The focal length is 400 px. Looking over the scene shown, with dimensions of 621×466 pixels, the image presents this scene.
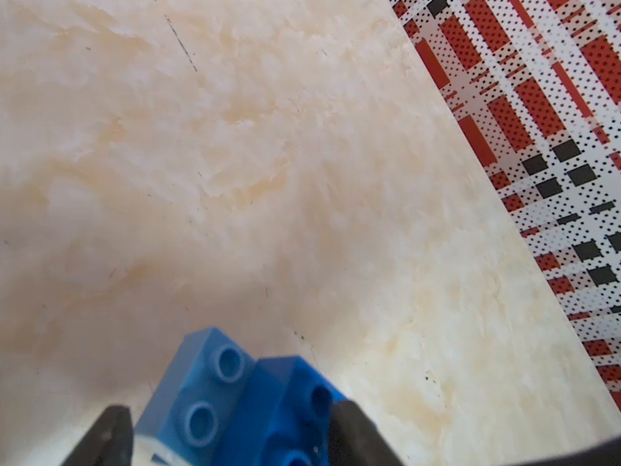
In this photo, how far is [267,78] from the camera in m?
0.298

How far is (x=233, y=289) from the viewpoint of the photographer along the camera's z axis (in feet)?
0.716

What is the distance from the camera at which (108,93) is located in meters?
0.198

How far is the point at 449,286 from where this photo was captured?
368mm

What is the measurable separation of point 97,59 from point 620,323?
0.620m

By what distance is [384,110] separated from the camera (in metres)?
0.401

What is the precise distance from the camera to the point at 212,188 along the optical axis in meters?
0.228

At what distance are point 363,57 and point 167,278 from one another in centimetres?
31.3

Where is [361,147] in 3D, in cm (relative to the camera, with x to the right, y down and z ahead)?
(4.1, -6.9, 35.2)

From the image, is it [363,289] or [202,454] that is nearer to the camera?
[202,454]

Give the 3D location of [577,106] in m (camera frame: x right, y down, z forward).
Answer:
(0.291, -0.136, 0.510)

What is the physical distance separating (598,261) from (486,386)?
11.39 inches

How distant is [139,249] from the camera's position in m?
0.186

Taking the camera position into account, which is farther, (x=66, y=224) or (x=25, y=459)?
(x=66, y=224)

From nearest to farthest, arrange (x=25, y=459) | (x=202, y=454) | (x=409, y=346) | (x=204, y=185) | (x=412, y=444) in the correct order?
(x=202, y=454)
(x=25, y=459)
(x=204, y=185)
(x=412, y=444)
(x=409, y=346)

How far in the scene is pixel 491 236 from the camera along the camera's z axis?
456 millimetres

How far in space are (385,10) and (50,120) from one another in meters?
0.428

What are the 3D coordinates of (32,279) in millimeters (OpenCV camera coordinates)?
(-115, 19, 149)

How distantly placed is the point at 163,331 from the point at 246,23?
0.768 ft

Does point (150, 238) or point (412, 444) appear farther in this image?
point (412, 444)

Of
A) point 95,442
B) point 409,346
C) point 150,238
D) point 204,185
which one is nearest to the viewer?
point 95,442

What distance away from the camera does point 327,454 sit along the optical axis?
100 millimetres

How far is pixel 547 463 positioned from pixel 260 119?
0.221m
